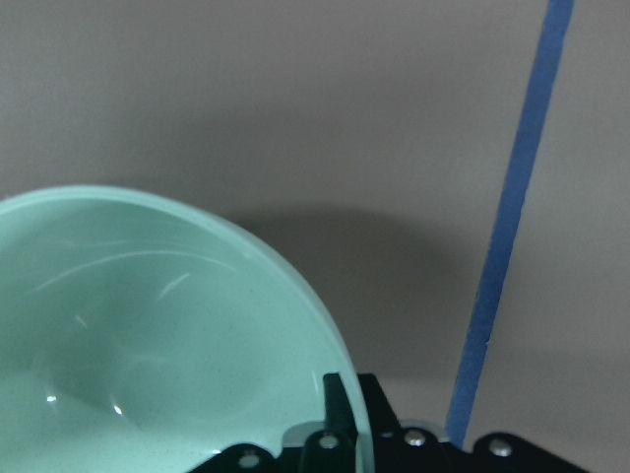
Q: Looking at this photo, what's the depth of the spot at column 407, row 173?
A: The spot at column 407, row 173 sits about 0.184 meters away.
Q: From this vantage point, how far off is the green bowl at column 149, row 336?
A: Its depth is about 0.182 meters.
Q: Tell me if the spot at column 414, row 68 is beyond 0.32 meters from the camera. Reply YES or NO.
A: NO
